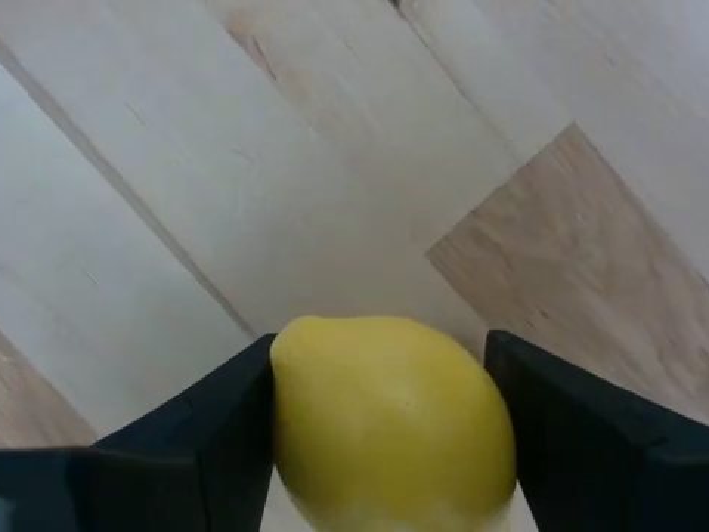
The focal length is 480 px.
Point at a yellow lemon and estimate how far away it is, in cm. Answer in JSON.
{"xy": [396, 452], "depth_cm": 7.1}
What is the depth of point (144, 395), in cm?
11.3
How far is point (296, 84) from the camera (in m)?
0.11
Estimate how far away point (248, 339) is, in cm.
11.3
